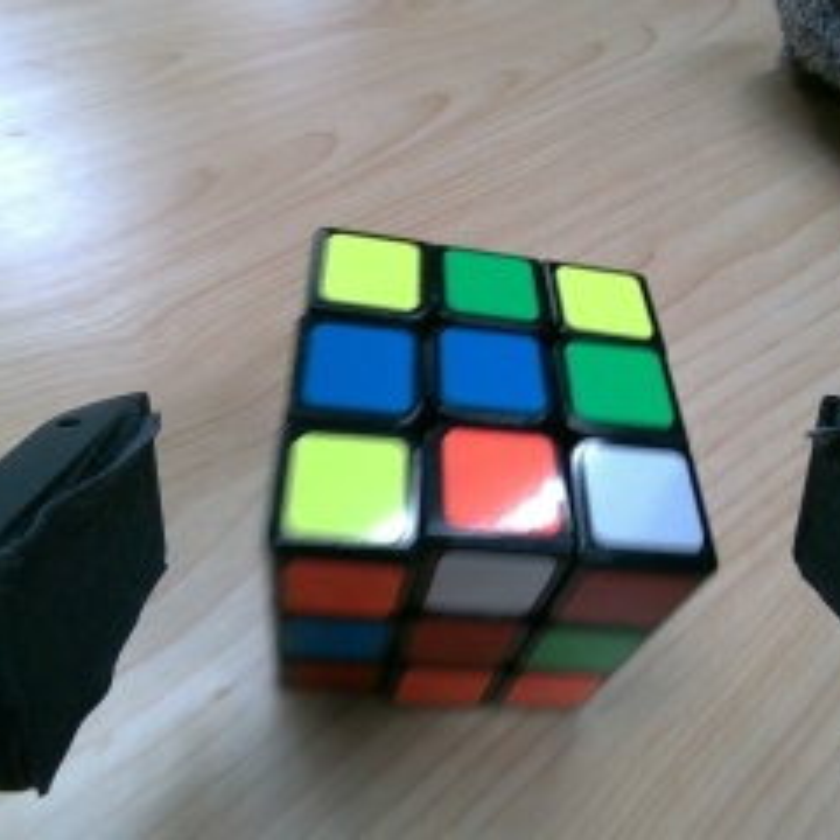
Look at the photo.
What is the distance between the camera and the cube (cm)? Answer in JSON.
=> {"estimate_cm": 8.9}
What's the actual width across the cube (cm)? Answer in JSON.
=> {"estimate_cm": 5.1}
